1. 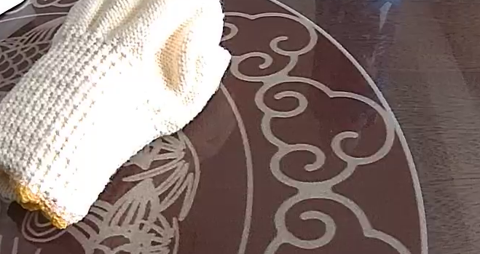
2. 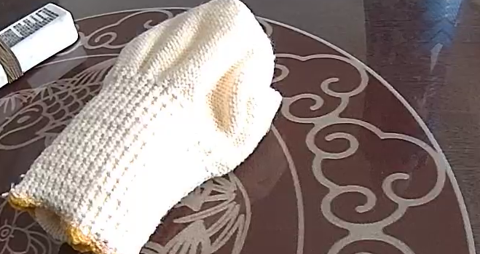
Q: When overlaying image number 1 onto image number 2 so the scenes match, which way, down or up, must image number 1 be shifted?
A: down
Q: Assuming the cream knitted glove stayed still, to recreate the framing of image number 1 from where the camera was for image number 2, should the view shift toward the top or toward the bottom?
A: toward the bottom
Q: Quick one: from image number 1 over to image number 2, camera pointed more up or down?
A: up
